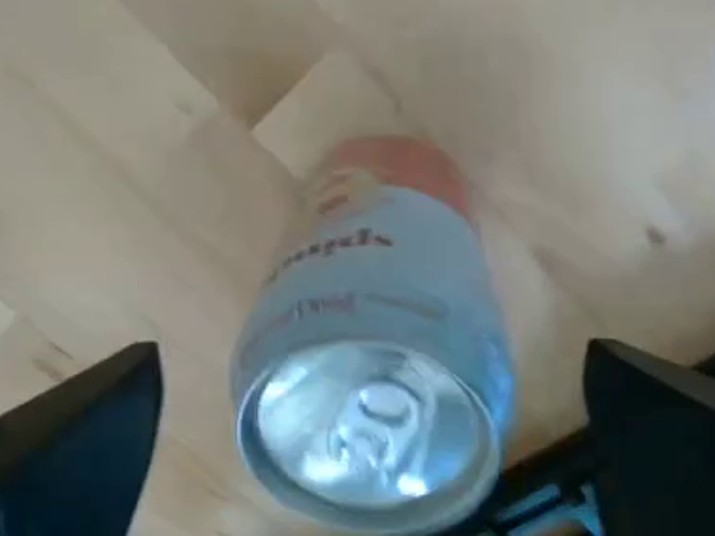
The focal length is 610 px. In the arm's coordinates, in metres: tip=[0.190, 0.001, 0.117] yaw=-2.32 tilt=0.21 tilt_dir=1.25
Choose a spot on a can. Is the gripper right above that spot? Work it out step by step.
Can: pixel (369, 367)
Where the gripper would land: (377, 357)
Error right in the image ≈ -0.002 m
Error up in the image ≈ -0.004 m
Image right, in the arm's axes = (cos(yaw), sin(yaw)) = (cos(-2.32), sin(-2.32)) = (-0.681, -0.732)
Image up, in the arm's axes = (-sin(yaw), cos(yaw)) = (0.732, -0.681)
Move = error right × image right + error up × image up = -0.002 × (-0.681, -0.732) + (-0.004) × (0.732, -0.681) = (-0.002, 0.004) m
Target = tip + move = (0.190, 0.001) + (-0.002, 0.004) = (0.188, 0.005) m
Distance to move = √((-0.002)² + 0.004²) = 0.004 m
Lined up (within 0.02 m)? 0.004 < 0.02, so yes
